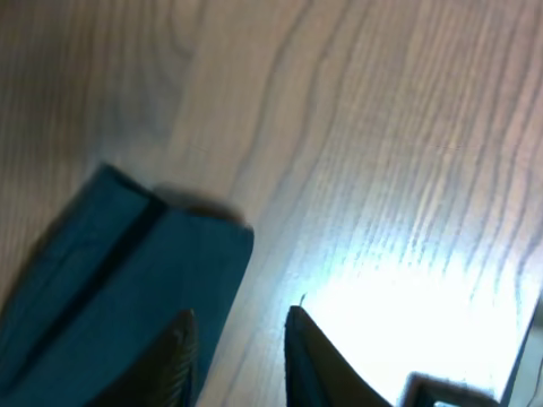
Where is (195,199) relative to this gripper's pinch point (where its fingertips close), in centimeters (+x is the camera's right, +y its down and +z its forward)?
(-4.1, -3.7, 13.6)

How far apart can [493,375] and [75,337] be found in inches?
11.22

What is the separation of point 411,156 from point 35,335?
0.887 ft

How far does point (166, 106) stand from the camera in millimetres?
223

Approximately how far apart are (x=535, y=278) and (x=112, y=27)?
320mm

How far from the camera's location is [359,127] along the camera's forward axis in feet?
0.780

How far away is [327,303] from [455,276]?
0.287 ft

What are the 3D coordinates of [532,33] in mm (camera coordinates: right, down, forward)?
(164, -108, 244)

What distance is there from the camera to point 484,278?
25.7cm

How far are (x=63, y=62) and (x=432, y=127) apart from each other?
0.769 feet

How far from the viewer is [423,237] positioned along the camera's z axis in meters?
0.249

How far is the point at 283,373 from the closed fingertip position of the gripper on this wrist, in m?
0.174

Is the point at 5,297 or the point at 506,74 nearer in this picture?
the point at 5,297

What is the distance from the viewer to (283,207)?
0.237 meters

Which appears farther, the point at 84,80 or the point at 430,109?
the point at 430,109

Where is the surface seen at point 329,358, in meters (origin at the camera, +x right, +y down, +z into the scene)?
(0.010, 0.028, 0.068)

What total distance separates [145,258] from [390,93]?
188mm

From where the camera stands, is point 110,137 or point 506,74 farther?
point 506,74

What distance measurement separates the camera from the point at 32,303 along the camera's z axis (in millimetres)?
225

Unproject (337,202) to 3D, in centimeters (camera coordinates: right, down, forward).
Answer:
(4.2, 0.0, 24.1)

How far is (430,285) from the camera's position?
0.253 metres

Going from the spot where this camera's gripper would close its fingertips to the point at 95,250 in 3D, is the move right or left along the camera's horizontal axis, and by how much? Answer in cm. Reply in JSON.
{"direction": "left", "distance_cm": 10.5}

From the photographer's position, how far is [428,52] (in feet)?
0.781

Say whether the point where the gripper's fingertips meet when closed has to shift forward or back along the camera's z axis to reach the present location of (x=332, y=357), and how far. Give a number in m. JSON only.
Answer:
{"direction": "back", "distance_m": 0.026}

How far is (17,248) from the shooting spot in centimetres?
22.1
